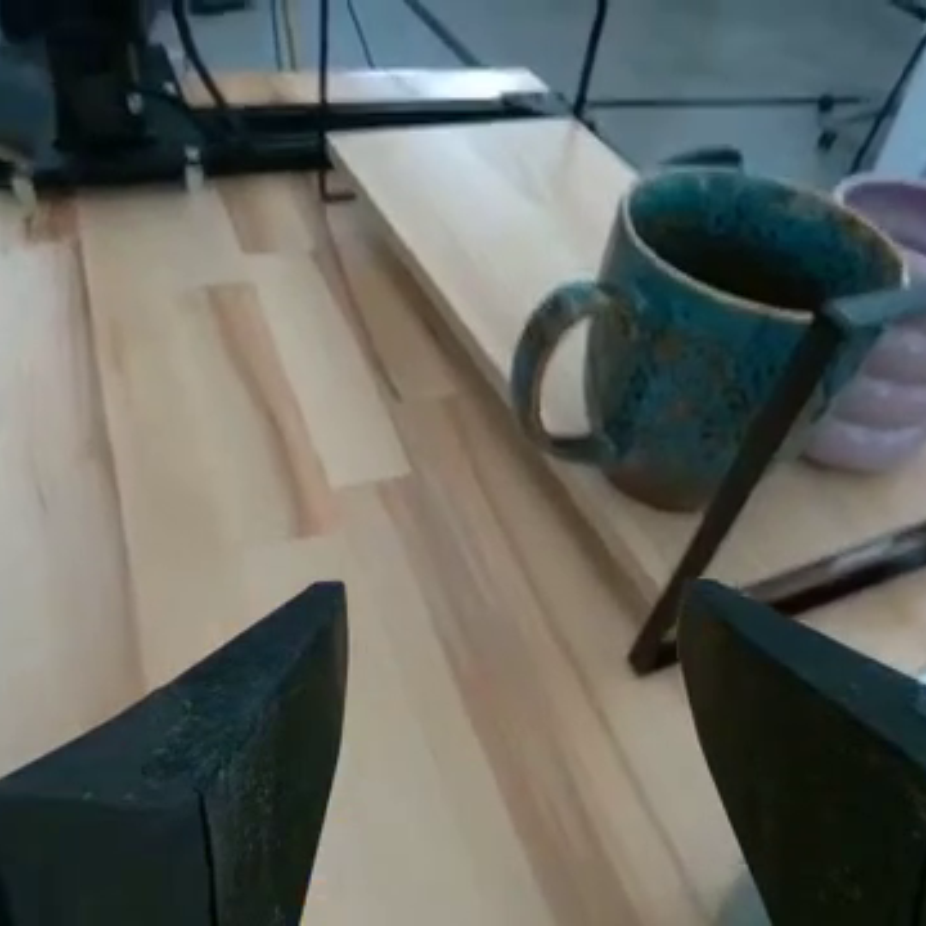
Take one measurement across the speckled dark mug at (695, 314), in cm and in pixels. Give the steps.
Real span: about 13.8 cm
Edges: (569, 457), (807, 190)
Apparent span = sqrt((807 - 569)^2 + (457 - 190)^2) = 358 px
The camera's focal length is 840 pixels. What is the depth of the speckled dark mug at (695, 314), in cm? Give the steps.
Distance from the camera = focal length * real span / apparent span = 840 * 13.8 / 358 = 32.4 cm
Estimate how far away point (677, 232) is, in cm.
32.8
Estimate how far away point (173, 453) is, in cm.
39.7
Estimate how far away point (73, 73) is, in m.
0.52
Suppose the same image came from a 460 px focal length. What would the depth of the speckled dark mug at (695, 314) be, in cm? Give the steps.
Distance from the camera = focal length * real span / apparent span = 460 * 13.8 / 358 = 17.7 cm
